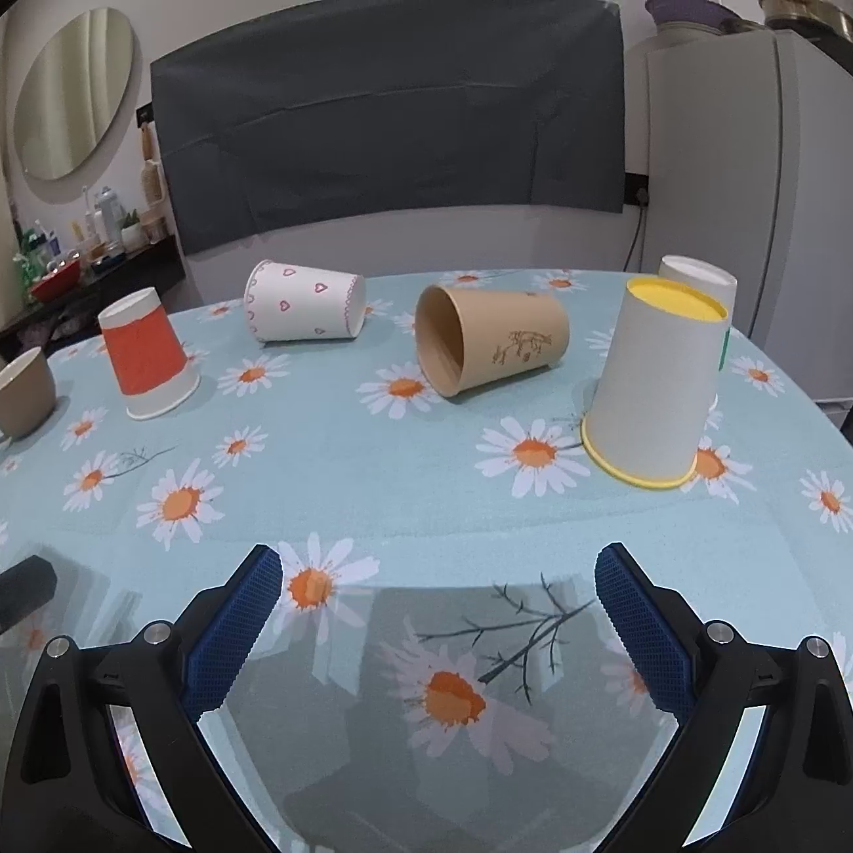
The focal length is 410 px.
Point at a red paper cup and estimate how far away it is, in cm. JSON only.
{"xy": [148, 353], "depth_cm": 24.6}
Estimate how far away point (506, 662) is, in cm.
13.0
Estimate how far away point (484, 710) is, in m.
0.117
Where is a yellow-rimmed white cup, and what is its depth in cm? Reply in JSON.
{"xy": [659, 388], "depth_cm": 16.3}
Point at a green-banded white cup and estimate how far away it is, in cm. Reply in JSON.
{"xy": [701, 279], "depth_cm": 18.5}
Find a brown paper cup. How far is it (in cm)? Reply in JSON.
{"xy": [489, 340], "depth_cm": 22.2}
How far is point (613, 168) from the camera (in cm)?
75.4
